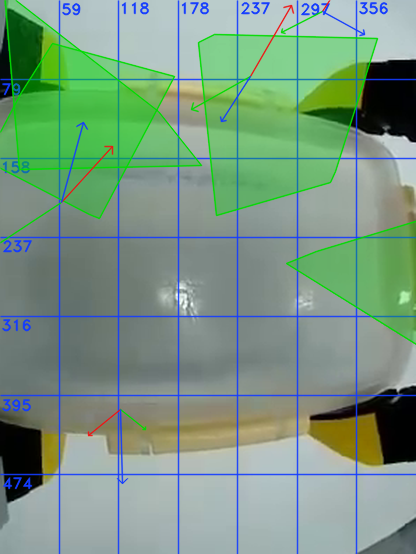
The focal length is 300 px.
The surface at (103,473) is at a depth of 5 inches.
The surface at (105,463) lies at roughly 5 inches from the camera.
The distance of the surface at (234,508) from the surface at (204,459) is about 2 inches.
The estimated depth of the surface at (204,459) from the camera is 6 inches.
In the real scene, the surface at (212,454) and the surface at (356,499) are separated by 6 inches, point to point.
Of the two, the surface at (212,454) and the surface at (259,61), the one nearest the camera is the surface at (212,454).
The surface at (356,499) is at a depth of 6 inches.
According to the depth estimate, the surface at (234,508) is 6 inches from the camera.
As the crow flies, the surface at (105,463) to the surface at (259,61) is 11 inches.
